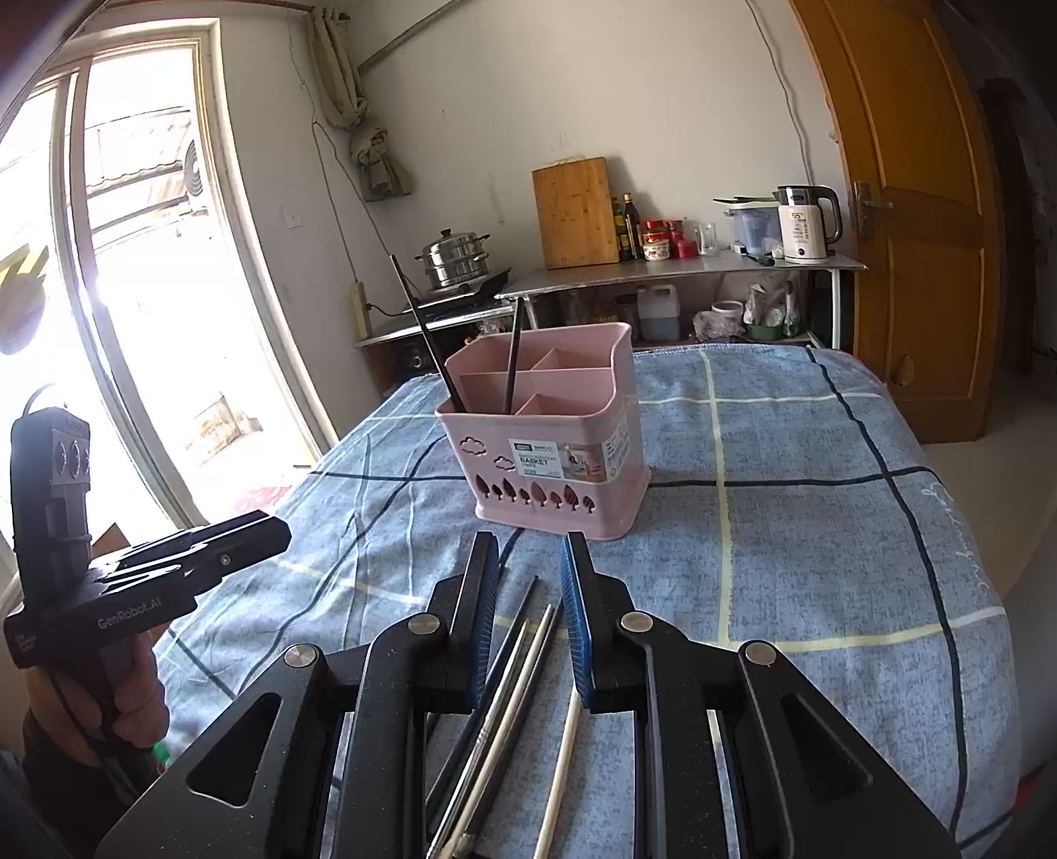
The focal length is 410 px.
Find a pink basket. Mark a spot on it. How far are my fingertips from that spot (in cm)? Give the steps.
Where the fingertips would meet: at (529, 556), depth ≈ 12.9 cm
Pink basket: at (559, 466), depth ≈ 28.5 cm
Ahead = object depth - fingertip depth = 28.5 - 12.9 = 15.6 cm
Right of the fingertips ≈ 2.3 cm
Down from the fingertips ≈ -2.0 cm
Straight-line distance = √(ahead² + right² + down²) = √(15.6² + 2.3² + (-2.0)²) = 15.9 cm
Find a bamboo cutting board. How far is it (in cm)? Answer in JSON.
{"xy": [574, 207], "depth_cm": 136.0}
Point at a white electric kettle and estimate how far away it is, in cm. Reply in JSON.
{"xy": [805, 240], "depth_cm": 83.2}
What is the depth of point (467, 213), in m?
1.55
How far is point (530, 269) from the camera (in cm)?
160.9
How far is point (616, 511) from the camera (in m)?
0.30
